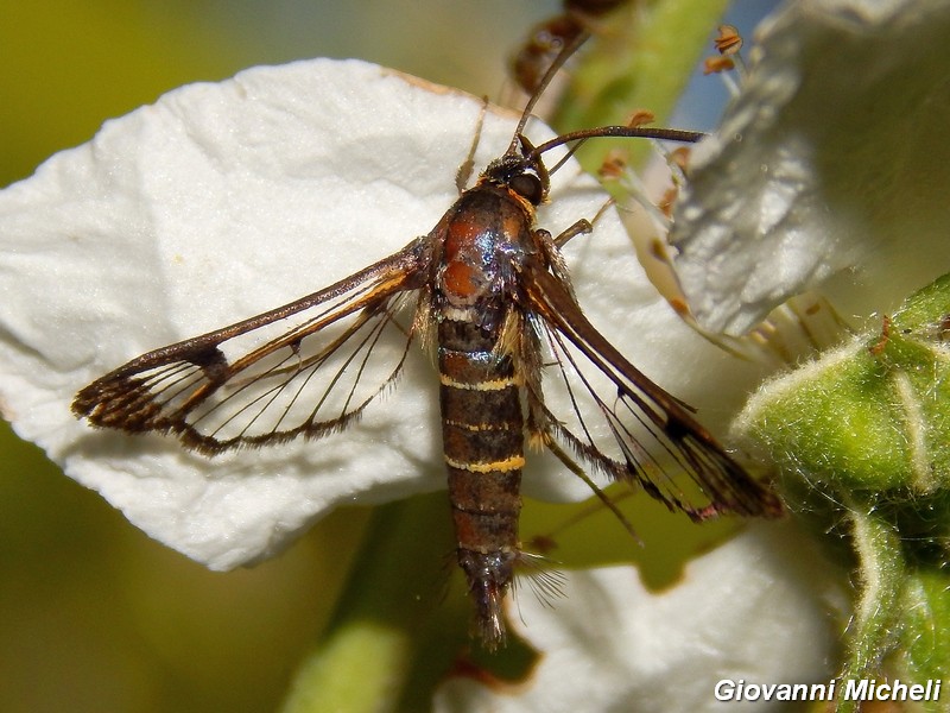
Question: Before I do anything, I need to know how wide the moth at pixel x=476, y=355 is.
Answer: about 0.019 metres

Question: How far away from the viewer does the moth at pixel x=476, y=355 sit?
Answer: about 0.049 metres

